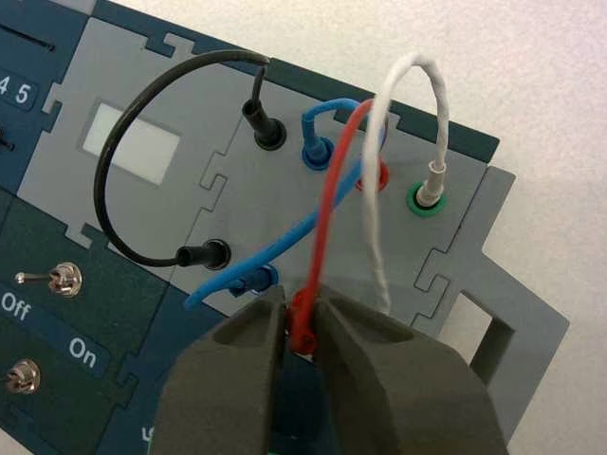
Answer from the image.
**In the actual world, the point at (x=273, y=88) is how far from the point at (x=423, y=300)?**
106 millimetres

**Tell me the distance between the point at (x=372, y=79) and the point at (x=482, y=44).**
65 millimetres

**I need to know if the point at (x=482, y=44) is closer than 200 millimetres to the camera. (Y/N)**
N

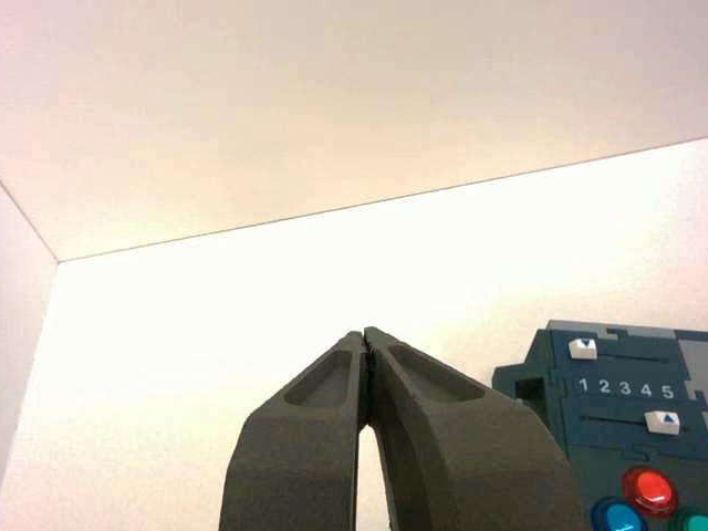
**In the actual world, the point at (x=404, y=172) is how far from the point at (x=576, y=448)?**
390 millimetres

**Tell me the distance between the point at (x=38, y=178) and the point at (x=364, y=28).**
399 millimetres

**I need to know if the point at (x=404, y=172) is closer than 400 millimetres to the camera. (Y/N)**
N

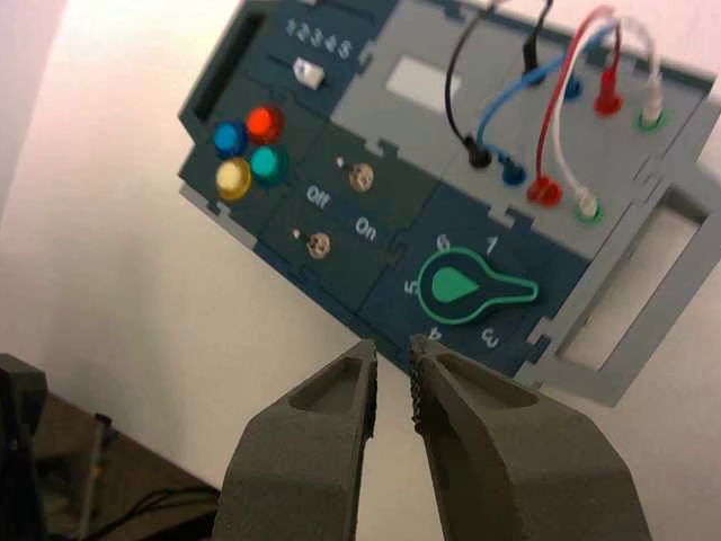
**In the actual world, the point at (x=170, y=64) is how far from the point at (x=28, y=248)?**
317 millimetres

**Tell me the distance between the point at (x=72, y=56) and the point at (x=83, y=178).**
198 millimetres

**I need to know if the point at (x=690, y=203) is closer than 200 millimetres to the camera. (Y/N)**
N

